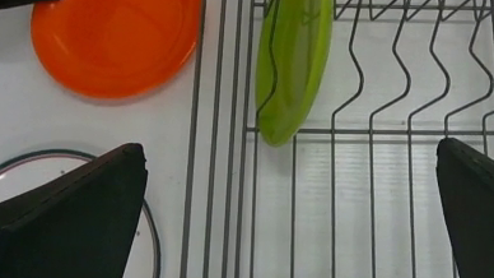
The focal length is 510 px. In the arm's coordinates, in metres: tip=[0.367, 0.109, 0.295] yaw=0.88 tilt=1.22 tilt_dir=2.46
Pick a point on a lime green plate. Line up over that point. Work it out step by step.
Lime green plate: pixel (296, 37)
Spot straight below the gripper: (307, 224)
Offset right in the picture ≈ -0.005 m
Offset up in the picture ≈ 0.116 m
Picture right, in the arm's axes = (cos(yaw), sin(yaw)) = (cos(0.88), sin(0.88)) = (0.637, 0.771)
Picture up, in the arm's axes = (-sin(yaw), cos(yaw)) = (-0.771, 0.637)
Move = offset right × picture right + offset up × picture up = -0.005 × (0.637, 0.771) + 0.116 × (-0.771, 0.637) = (-0.093, 0.070) m
New position = tip + move = (0.367, 0.109) + (-0.093, 0.070) = (0.274, 0.179) m
Length of the move = √((-0.093)² + 0.070²) = 0.116 m
Lined up already (within 0.02 m)? 0.116 ≥ 0.02, so no
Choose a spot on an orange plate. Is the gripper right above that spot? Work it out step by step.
Orange plate: pixel (120, 32)
Spot straight below the gripper: (307, 224)
Offset right in the picture ≈ -0.163 m
Offset up in the picture ≈ 0.162 m
Picture right, in the arm's axes = (cos(yaw), sin(yaw)) = (cos(0.88), sin(0.88)) = (0.637, 0.771)
Picture up, in the arm's axes = (-sin(yaw), cos(yaw)) = (-0.771, 0.637)
Move = offset right × picture right + offset up × picture up = -0.163 × (0.637, 0.771) + 0.162 × (-0.771, 0.637) = (-0.229, -0.022) m
New position = tip + move = (0.367, 0.109) + (-0.229, -0.022) = (0.138, 0.087) m
Length of the move = √((-0.229)² + (-0.022)²) = 0.230 m
Lined up (within 0.02 m)? 0.230 ≥ 0.02, so no
